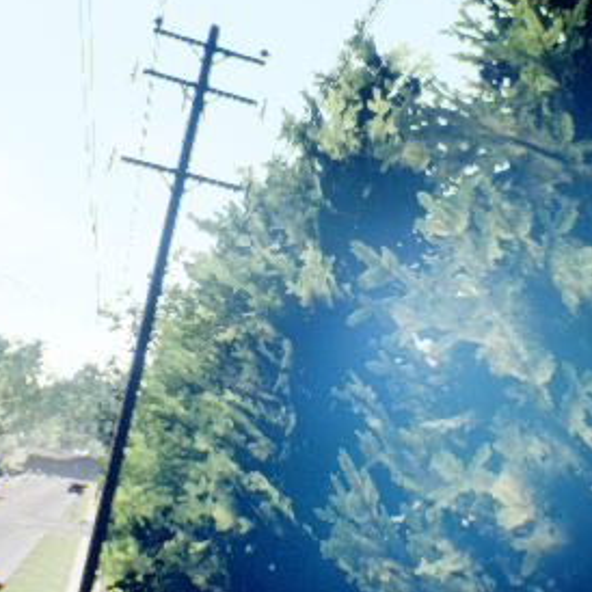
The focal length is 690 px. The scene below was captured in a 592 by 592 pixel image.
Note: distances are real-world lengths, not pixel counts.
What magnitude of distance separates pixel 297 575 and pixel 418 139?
5556 millimetres

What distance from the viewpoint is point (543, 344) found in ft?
9.98

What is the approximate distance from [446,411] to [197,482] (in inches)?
222

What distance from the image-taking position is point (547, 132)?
12.6ft

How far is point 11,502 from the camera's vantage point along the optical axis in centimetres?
6093

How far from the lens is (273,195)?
31.4 ft

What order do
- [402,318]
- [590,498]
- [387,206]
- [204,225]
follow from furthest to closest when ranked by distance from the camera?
[204,225] > [387,206] > [402,318] > [590,498]

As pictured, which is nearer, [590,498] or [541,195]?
[590,498]

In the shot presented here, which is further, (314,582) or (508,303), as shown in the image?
(314,582)

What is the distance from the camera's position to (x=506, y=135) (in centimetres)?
375

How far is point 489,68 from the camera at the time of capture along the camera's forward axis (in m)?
4.68

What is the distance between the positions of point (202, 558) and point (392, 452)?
560 centimetres

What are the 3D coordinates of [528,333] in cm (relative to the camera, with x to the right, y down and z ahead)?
(104, 16, 303)

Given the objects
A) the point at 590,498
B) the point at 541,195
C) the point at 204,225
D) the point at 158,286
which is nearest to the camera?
the point at 590,498

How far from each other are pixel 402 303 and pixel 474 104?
128cm

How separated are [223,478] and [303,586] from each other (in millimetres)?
1642

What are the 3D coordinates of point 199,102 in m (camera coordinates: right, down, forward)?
(-1.66, -3.43, 12.21)

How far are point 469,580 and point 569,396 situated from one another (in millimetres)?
1428

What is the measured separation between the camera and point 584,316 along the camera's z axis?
287 cm

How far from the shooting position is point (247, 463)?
28.9ft

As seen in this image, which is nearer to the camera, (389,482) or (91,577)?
(389,482)

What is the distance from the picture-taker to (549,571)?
3368 millimetres

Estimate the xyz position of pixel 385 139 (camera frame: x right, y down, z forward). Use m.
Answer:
(1.27, -2.19, 9.54)
